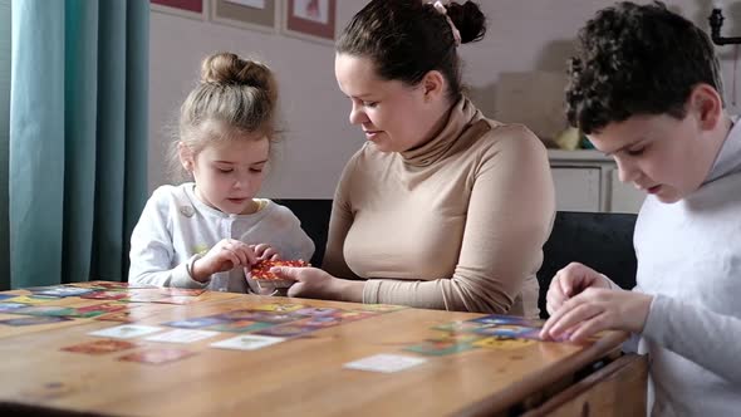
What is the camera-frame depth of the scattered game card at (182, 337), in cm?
132.9
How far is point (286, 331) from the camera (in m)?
1.375
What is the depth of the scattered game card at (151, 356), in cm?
118.4
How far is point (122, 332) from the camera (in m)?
1.368
